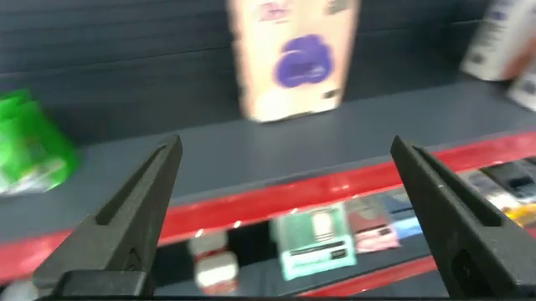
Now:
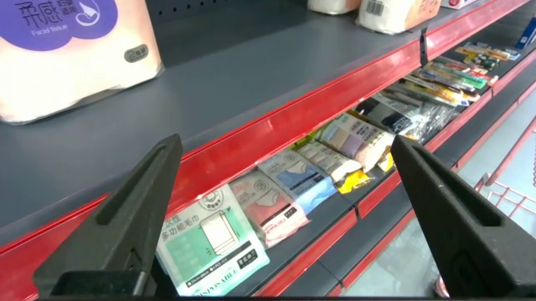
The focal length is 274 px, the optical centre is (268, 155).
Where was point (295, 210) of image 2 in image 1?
[389, 231]
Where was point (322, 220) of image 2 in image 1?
[410, 250]
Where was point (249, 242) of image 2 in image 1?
[343, 242]
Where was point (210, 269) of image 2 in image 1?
[308, 250]
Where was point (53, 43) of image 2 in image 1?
[295, 84]
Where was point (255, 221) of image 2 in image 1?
[353, 228]
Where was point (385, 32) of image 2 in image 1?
[535, 110]
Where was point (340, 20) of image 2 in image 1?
[490, 87]
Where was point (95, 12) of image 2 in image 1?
[322, 70]
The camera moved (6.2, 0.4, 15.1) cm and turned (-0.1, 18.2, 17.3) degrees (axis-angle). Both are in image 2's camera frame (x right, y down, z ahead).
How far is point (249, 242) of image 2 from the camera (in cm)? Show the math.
Same point in image 1: (343, 242)
Lens distortion: small
With the camera's turn undone = (343, 242) rotated by (0.1, -18.2, -17.3) degrees = (277, 225)
Disparity in x = 277 - 249 = 28 px
Pixels from centre = 277 - 268 = 9 px
Depth = (focal length * move right - pixels from centre * move ahead) / disparity = (274 * 6.2 - 9 * 15.1) / 28 = (1698.8 - 135.9) / 28 = 1562.9 / 28 = 55.8 cm
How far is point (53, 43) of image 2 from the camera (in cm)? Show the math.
Same point in image 1: (295, 84)
Lens distortion: small
With the camera's turn undone = (295, 84) rotated by (0.1, -18.2, -17.3) degrees = (185, 90)
Disparity in x = 185 - 53 = 132 px
Pixels from centre = 185 - 268 = -83 px
Depth = (focal length * move right - pixels from centre * move ahead) / disparity = (274 * 6.2 - (-83) * 15.1) / 132 = (1698.8 - (-1253.3)) / 132 = 2952.1 / 132 = 22.4 cm
